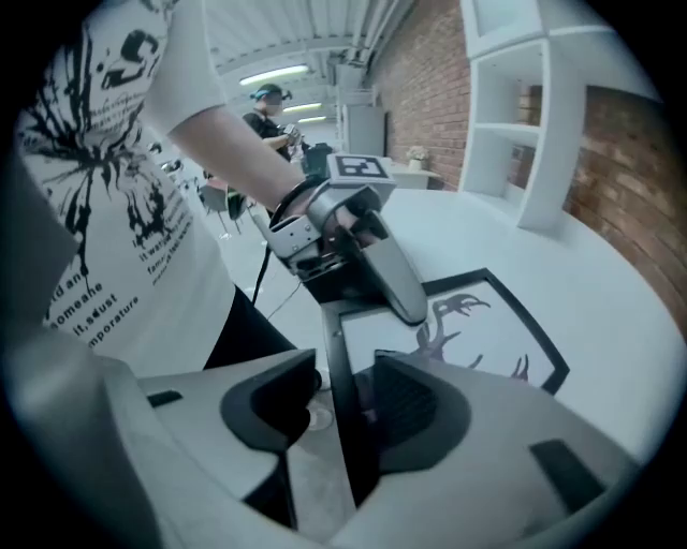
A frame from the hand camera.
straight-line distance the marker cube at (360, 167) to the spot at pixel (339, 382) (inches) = 7.3
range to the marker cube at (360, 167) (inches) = 5.7
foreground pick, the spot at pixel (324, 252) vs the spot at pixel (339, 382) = spot at pixel (339, 382)
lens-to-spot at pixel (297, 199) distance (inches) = 6.9
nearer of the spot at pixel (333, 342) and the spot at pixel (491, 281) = spot at pixel (333, 342)
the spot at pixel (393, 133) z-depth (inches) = 65.9
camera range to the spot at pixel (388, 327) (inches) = 4.8
